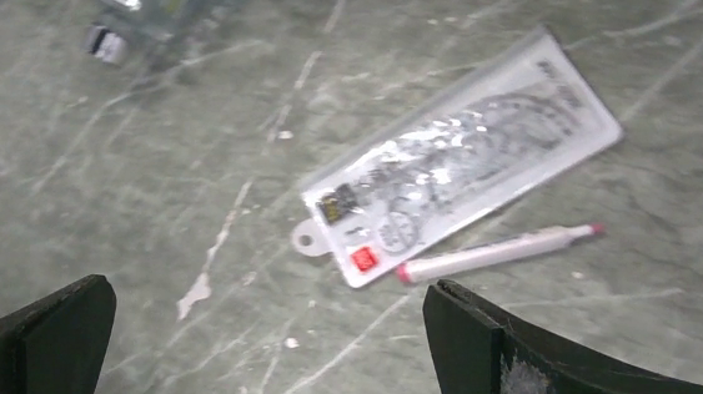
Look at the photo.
[request] Does reaching the pen near (542,242) mean moving the hand left or right? Answer in a sentence.
[reply] To grasp the pen near (542,242), the jaws have to slide right.
[request] How far forward is the pen near (542,242), measured from the fingertips along where the gripper points? Answer in a sentence.
[reply] Looking down the gripper's axis, the fingertips are behind the pen near (542,242) by 9.9 cm.
